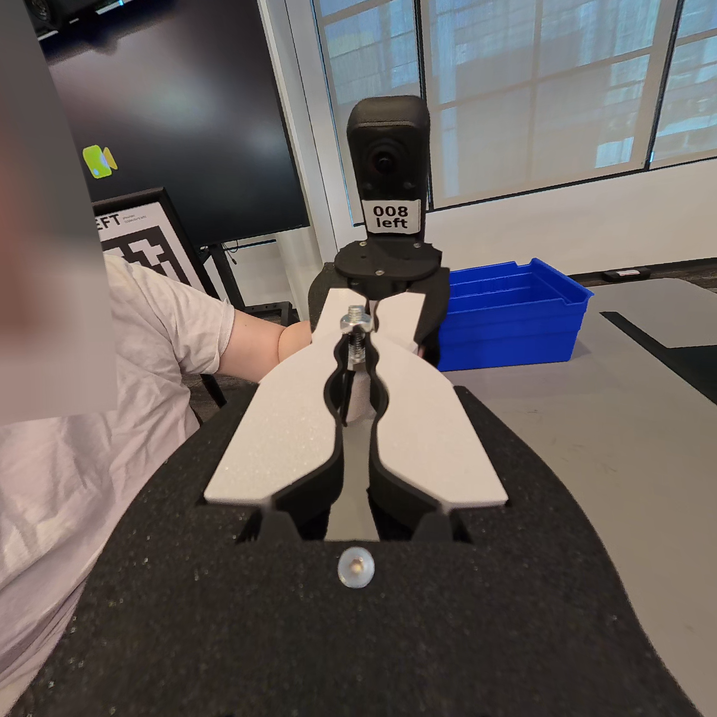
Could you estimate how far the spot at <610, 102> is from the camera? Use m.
~2.1 m
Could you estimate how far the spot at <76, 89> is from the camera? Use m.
~1.4 m
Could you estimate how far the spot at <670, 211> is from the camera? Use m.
~2.3 m
